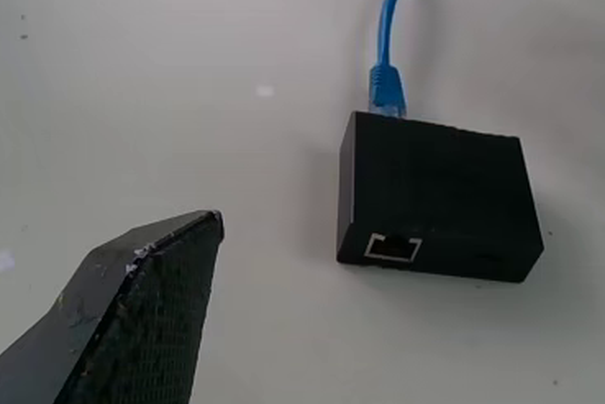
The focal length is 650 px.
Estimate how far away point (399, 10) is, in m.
0.263
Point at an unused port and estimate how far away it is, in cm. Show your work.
Pixel: (387, 248)
Edge pixels: (367, 245), (417, 251)
Apparent size = √((417 − 367)² + (251 − 245)²) = 50 px
Real size ≈ 1.4 cm
Distance from the camera = focal length × real size ÷ apparent size = 650 × 1.4 ÷ 50 = 18.2 cm
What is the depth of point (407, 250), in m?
0.176
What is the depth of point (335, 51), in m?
0.239
